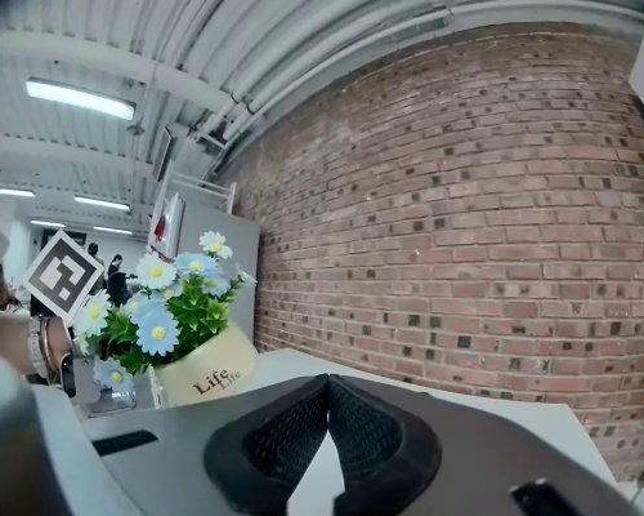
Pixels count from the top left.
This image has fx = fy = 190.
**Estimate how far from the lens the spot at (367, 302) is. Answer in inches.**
30.2

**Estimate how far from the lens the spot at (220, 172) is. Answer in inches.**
89.2

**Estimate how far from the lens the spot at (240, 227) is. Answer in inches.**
45.8

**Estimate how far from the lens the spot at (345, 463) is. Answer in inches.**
2.7

